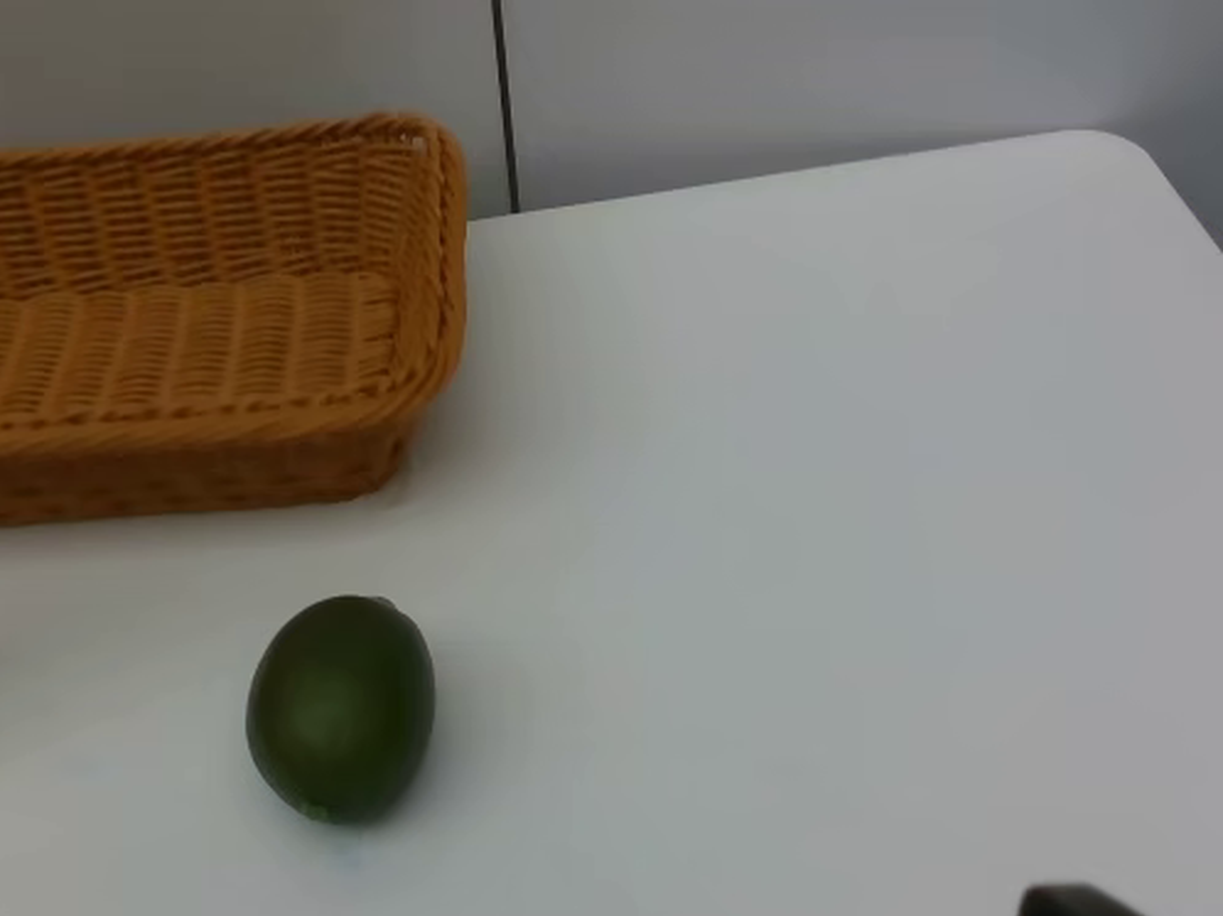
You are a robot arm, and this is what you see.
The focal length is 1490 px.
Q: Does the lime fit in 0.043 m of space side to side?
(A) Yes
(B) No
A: (B)
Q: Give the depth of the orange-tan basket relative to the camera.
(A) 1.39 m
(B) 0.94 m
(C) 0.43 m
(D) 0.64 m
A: (D)
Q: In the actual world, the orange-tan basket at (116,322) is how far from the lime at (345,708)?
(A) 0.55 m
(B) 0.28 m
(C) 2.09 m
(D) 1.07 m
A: (B)
